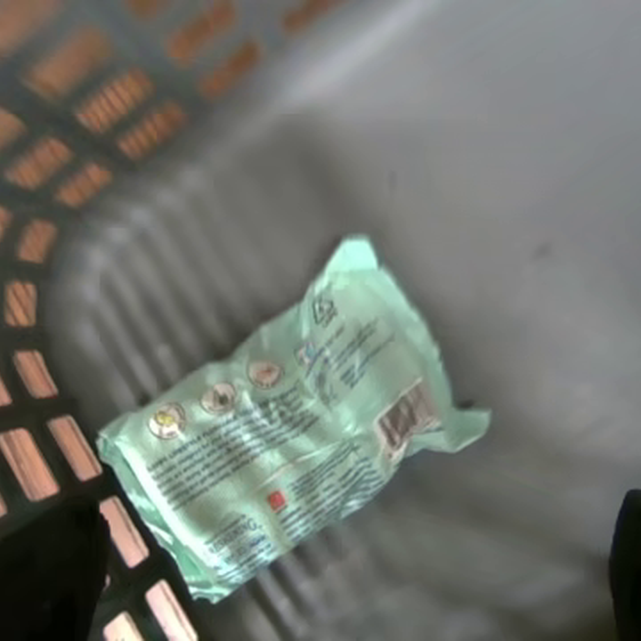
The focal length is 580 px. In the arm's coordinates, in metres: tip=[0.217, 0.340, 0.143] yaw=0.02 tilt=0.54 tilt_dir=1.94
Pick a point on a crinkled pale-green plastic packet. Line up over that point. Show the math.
Crinkled pale-green plastic packet: at (266, 447)
Going straight down, the gripper lands at: (388, 436)
Error right in the image ≈ -0.041 m
Error up in the image ≈ -0.004 m
Image right, in the arm's axes = (cos(yaw), sin(yaw)) = (cos(0.02), sin(0.02)) = (1.000, 0.020)
Image up, in the arm's axes = (-sin(yaw), cos(yaw)) = (-0.020, 1.000)
Move = error right × image right + error up × image up = -0.041 × (1.000, 0.020) + (-0.004) × (-0.020, 1.000) = (-0.041, -0.005) m
Target = tip + move = (0.217, 0.340) + (-0.041, -0.005) = (0.176, 0.335) m
Distance to move = √((-0.041)² + (-0.005)²) = 0.041 m
Lined up to begin with (within 0.02 m)? 0.041 ≥ 0.02, so no
